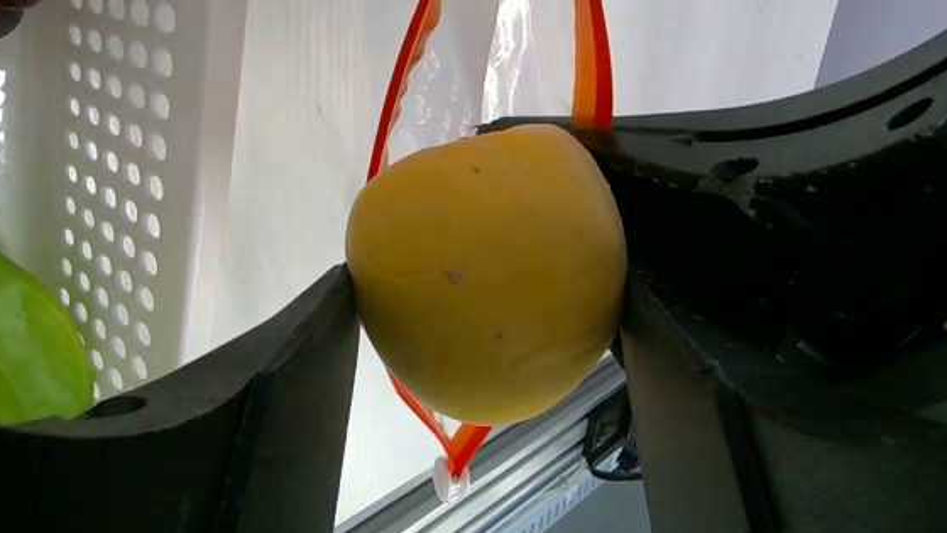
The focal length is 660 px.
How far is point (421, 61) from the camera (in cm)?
31.8
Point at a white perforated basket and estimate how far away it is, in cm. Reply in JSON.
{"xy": [98, 114], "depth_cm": 19.4}
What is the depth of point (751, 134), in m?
0.143
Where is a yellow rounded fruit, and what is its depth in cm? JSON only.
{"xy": [486, 244], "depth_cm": 12.0}
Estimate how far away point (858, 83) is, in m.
0.135
